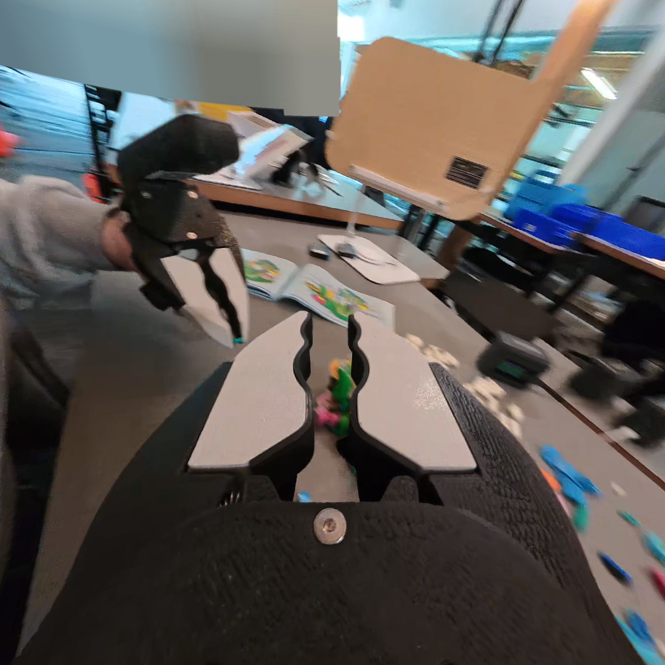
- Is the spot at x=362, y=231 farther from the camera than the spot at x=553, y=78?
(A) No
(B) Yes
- (A)
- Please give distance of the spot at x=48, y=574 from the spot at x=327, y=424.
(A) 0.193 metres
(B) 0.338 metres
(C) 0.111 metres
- (A)
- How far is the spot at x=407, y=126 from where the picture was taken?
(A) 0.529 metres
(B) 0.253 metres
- (A)
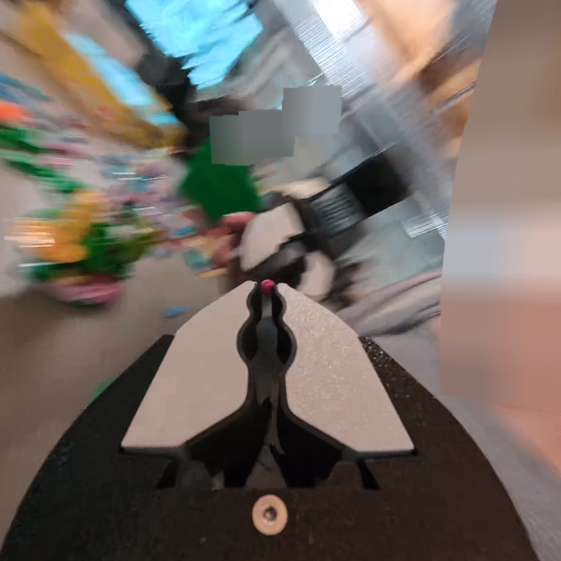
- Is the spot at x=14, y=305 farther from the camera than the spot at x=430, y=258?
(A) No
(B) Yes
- (A)
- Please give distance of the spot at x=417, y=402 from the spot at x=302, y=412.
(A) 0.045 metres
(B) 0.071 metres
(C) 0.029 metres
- (C)
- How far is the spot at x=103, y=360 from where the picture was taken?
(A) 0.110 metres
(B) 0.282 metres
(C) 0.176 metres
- (C)
